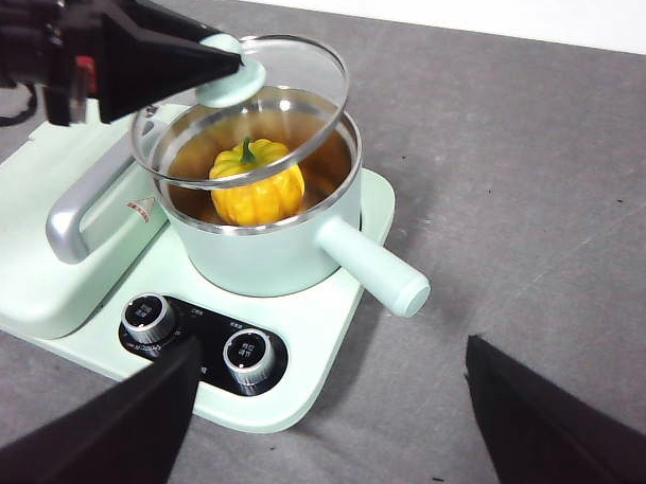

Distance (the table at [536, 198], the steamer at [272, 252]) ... 31 cm.
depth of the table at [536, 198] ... 49 cm.
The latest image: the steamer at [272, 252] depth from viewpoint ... 33 cm.
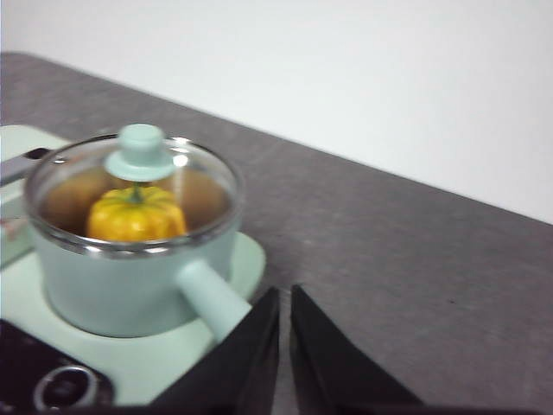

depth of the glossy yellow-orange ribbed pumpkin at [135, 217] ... 33 cm.
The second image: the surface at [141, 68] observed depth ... 84 cm.
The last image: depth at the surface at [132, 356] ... 28 cm.
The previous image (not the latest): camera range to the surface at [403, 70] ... 66 cm.
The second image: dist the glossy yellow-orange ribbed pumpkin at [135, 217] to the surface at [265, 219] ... 24 cm.
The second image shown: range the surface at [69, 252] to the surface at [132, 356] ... 9 cm.
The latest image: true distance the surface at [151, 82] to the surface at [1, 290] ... 63 cm.
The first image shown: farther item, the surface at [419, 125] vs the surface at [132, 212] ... The surface at [419, 125].
